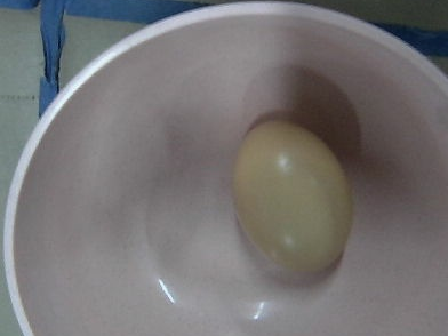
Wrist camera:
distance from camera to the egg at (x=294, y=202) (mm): 170
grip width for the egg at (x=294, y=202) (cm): 4
